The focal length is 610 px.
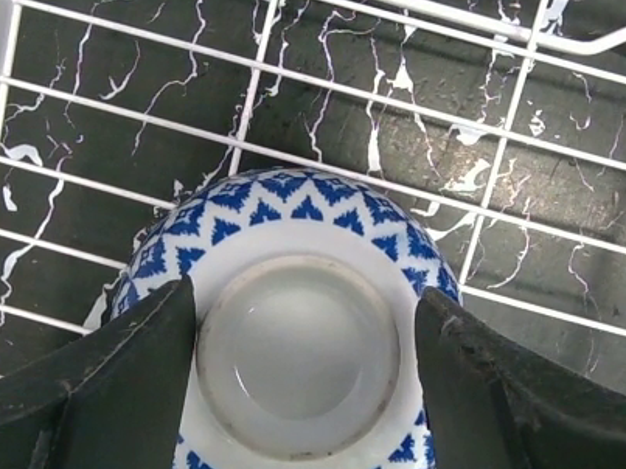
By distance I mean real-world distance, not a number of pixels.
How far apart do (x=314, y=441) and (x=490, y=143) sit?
0.147 meters

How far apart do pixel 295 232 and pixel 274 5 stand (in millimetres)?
112

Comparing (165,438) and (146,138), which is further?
(146,138)

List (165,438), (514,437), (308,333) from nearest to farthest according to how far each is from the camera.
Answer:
1. (514,437)
2. (165,438)
3. (308,333)

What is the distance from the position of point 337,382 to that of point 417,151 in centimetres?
12.5

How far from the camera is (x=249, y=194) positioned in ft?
0.545

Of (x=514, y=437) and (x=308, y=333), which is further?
(x=308, y=333)

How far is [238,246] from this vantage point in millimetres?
156

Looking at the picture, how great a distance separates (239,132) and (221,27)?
43mm

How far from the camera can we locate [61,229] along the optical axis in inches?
10.15

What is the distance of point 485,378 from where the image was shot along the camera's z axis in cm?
8.9

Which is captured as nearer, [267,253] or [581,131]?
[267,253]

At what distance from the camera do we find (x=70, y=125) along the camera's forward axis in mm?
250

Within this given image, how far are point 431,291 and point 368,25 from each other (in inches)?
5.44

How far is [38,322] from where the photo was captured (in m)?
0.265

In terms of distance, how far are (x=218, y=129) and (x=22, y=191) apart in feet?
0.291

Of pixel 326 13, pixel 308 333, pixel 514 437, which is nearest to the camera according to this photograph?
pixel 514 437

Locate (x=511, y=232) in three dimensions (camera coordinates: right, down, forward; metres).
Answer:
(0.081, -0.001, 0.248)

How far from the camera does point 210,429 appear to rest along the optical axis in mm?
149

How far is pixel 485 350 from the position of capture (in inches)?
3.93

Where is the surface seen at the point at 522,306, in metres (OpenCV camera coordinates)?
(0.087, 0.030, 0.252)

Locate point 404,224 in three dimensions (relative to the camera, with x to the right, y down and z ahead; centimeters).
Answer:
(2.5, -0.3, 16.8)

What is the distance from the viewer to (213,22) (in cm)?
24.1
